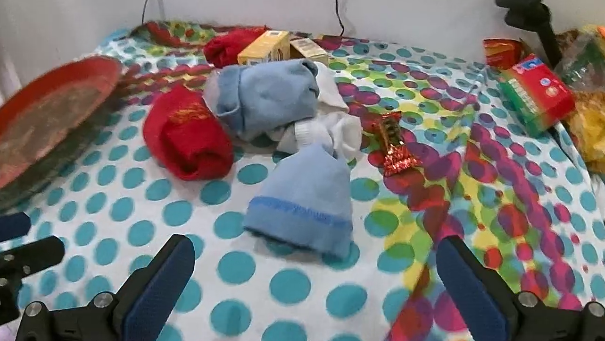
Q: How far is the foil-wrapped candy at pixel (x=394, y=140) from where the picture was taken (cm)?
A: 23.0 centimetres
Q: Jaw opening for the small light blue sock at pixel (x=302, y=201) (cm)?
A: 5.6 centimetres
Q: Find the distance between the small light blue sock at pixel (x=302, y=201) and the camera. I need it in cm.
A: 16.7 centimetres
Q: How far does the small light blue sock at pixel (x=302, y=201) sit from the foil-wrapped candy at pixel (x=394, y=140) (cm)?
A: 10.4 centimetres
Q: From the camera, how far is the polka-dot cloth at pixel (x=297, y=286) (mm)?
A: 160 millimetres
